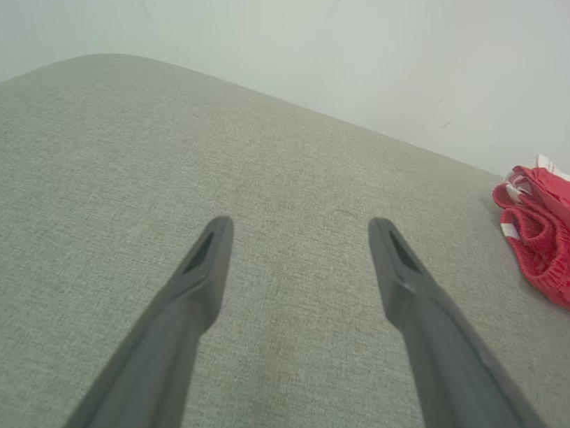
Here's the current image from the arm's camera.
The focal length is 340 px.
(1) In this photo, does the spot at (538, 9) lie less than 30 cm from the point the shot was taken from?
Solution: nope
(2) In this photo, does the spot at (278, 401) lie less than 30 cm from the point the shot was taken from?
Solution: yep
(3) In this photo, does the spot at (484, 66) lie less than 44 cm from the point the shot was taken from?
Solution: nope
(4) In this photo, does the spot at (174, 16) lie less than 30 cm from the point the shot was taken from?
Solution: nope
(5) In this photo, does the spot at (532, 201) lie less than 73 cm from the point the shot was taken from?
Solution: yep
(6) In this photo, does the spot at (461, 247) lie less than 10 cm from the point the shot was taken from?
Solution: nope
